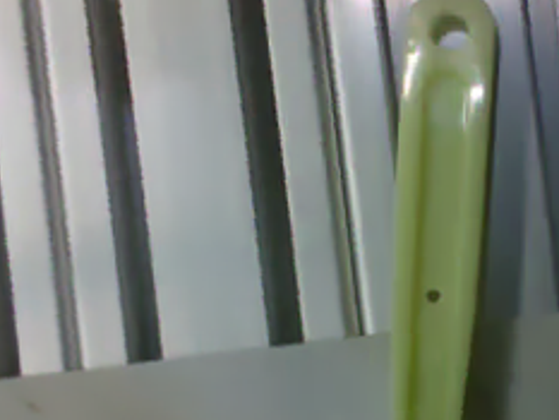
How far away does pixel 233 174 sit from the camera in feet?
0.998

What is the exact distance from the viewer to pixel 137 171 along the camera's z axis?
0.311m

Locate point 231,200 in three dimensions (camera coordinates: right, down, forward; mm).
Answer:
(-13, -3, 304)

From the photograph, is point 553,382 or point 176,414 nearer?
point 553,382

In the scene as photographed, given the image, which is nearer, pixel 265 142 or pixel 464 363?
pixel 464 363

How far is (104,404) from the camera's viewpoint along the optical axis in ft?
1.005

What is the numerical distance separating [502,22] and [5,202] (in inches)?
5.76

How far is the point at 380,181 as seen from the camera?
295 mm

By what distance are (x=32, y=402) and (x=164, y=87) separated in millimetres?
94

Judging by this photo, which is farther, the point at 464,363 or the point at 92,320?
the point at 92,320

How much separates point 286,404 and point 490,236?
0.236ft

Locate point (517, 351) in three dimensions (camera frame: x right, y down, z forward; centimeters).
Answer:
(6.3, 3.8, 28.4)

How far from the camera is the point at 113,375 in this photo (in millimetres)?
306

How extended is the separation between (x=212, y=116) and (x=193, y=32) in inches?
0.94

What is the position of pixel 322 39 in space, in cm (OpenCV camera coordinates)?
(1.2, -4.7, 30.3)

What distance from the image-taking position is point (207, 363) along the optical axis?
301 millimetres

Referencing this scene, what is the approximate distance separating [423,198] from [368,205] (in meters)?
0.020

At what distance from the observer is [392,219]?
0.963 ft

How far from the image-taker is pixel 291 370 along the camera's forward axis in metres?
0.296

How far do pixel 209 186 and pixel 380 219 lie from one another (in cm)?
4.8

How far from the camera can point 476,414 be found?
28.5 centimetres
